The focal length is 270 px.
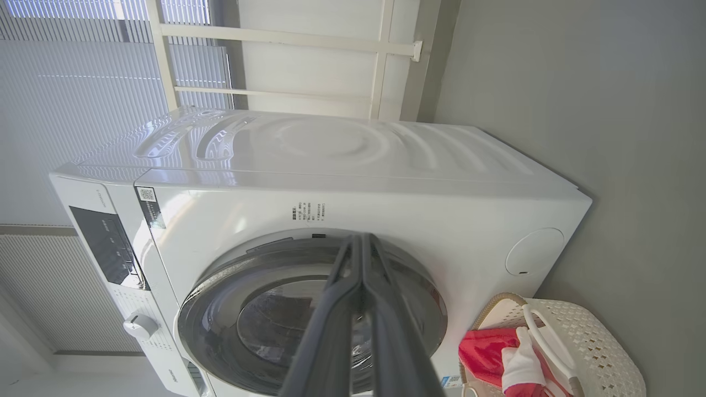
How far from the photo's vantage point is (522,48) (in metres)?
0.56

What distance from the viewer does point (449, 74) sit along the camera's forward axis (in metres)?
0.85

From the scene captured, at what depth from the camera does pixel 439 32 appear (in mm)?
834

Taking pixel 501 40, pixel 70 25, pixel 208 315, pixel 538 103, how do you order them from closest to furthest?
pixel 208 315 < pixel 538 103 < pixel 501 40 < pixel 70 25

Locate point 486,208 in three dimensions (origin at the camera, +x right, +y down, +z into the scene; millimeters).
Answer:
(189, 20, 378)

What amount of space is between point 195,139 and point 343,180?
0.30m

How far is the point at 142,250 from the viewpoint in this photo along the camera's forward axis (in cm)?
38.9

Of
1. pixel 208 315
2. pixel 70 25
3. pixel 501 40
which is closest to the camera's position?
pixel 208 315

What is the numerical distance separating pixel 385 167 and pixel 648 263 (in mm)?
375

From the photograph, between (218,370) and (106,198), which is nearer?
(106,198)

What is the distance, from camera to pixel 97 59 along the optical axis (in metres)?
0.91

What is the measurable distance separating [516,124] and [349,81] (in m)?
0.62

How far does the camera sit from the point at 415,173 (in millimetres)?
432

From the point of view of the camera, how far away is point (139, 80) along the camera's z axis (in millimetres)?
957

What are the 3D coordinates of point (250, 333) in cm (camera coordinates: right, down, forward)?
(-19.1, 25.9, 49.4)

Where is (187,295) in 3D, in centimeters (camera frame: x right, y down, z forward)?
(-27.0, 16.5, 43.2)

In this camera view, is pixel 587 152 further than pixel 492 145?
No

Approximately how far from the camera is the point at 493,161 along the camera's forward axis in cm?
50.8

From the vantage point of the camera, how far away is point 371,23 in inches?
36.50

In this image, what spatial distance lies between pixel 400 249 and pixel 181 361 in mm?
515

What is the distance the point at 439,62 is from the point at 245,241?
32.32 inches

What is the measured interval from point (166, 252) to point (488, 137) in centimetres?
68.4
